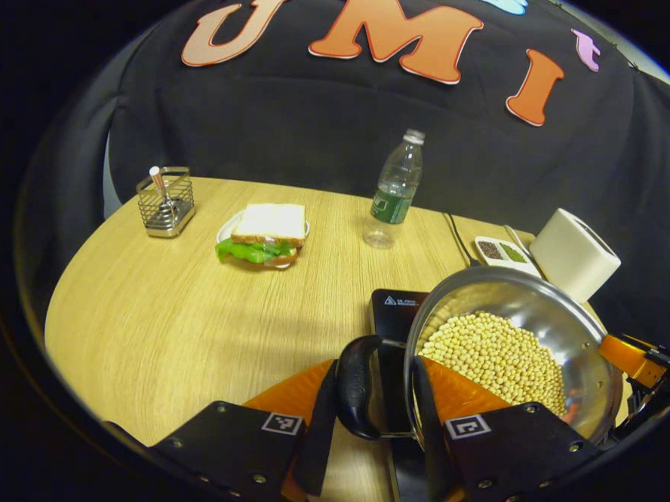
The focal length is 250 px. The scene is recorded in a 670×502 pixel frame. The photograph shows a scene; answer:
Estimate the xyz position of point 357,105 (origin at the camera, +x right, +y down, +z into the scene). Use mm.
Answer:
(32, -362, 437)

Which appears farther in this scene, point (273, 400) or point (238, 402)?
point (238, 402)

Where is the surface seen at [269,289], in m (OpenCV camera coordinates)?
(-0.086, 0.056, 0.301)

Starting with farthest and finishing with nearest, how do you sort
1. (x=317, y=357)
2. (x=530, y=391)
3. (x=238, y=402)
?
(x=317, y=357)
(x=238, y=402)
(x=530, y=391)

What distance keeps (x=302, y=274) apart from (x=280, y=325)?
93 mm

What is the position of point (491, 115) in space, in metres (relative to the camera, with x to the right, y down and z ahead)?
(0.354, -0.375, 0.397)

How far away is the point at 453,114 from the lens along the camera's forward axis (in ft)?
1.38

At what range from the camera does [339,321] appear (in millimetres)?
275

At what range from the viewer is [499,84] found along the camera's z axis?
0.33 m

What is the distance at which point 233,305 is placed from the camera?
0.27 m

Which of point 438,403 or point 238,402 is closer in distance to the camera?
point 438,403

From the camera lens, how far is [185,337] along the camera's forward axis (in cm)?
22.3

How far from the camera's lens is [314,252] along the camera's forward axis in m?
0.37

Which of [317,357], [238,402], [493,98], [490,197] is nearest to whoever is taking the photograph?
[238,402]

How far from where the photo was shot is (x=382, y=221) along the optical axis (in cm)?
36.0

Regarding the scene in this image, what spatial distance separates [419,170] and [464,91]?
0.32 m

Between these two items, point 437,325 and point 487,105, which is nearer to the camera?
point 437,325

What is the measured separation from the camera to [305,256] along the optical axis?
36.2 centimetres

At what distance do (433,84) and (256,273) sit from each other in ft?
1.80

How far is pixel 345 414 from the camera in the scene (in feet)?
0.28

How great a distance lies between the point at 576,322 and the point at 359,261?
12.45 inches

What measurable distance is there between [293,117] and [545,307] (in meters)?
0.61

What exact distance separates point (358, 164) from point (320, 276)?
1.156 feet
